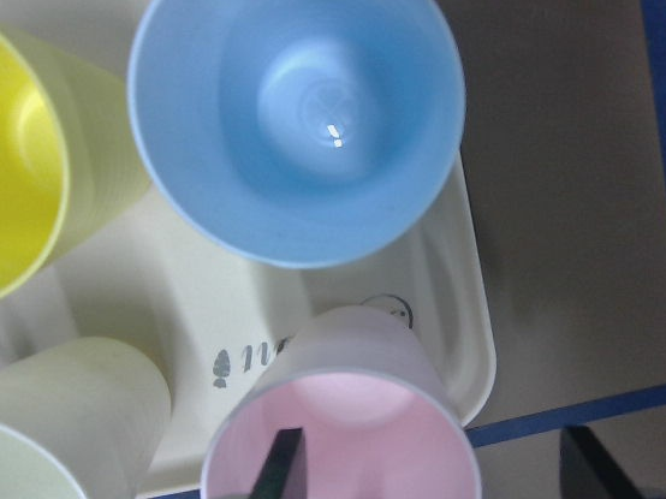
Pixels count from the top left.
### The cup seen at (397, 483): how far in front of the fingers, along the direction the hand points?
about 0.052 m

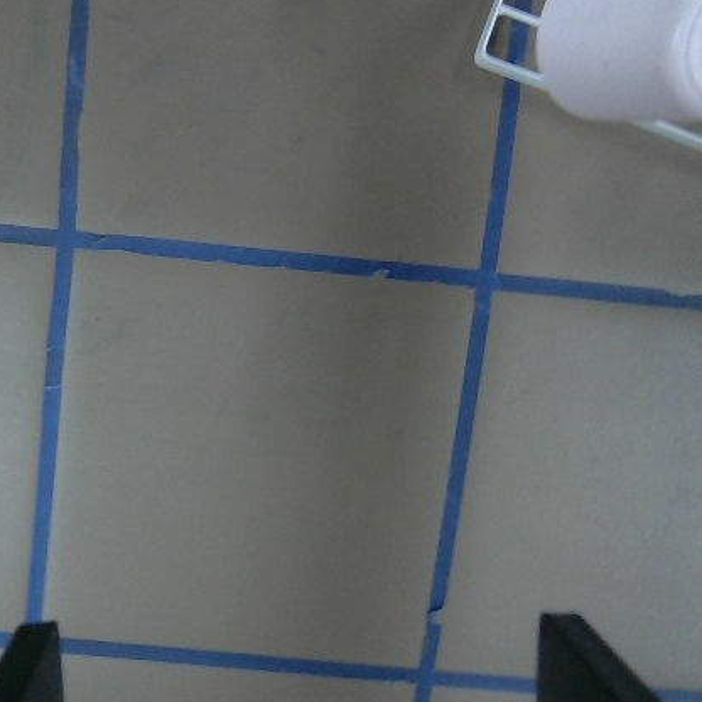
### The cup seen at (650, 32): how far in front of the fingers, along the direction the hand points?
about 0.138 m

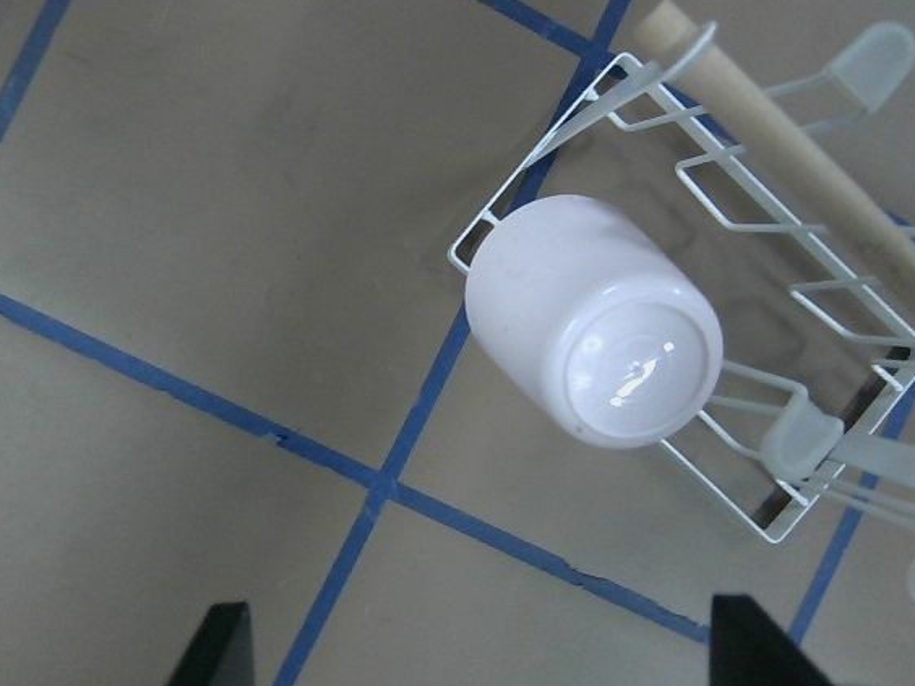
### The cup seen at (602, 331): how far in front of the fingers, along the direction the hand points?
about 0.063 m

